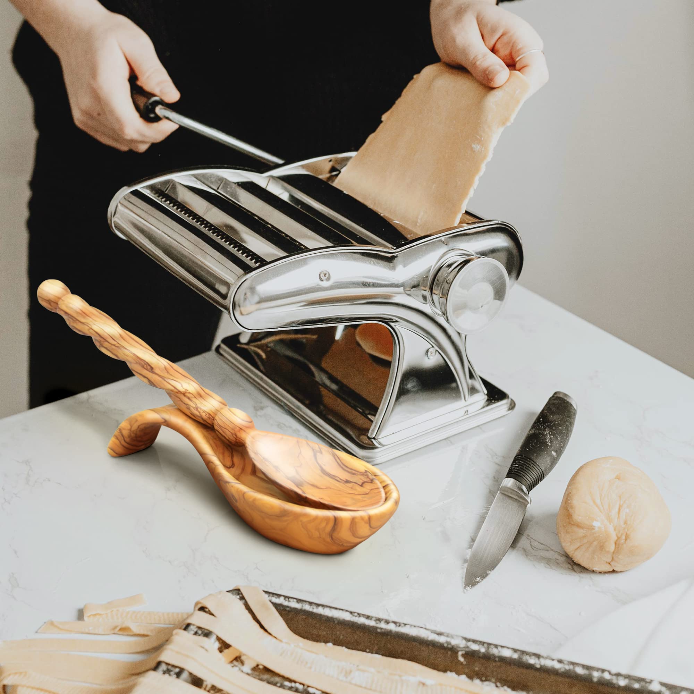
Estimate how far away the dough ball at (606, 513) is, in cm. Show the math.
Edge pixels: (612, 456), (612, 570)
True size across the line of sight ≈ 9.9 cm
Apparent size = 570 - 456 = 114 px
Focal length ≈ 720 px
Depth = focal length · true size / apparent size = 720 · 9.9 / 114 = 62.5 cm
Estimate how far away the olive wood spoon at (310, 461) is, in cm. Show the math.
Edge pixels: (39, 299), (383, 505)
True size across the line of sight ≈ 36.8 cm
Apparent size = √((383 - 39)² + (505 - 299)²) = 401 px
Depth = focal length · true size / apparent size = 720 · 36.8 / 401 = 66.1 cm
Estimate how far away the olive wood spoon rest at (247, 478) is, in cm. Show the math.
Edge pixels: (111, 438), (384, 524)
True size across the line of sight ≈ 24.7 cm
Apparent size = √((384 - 111)² + (524 - 438)²) = 286 px
Depth = focal length · true size / apparent size = 720 · 24.7 / 286 = 62.2 cm
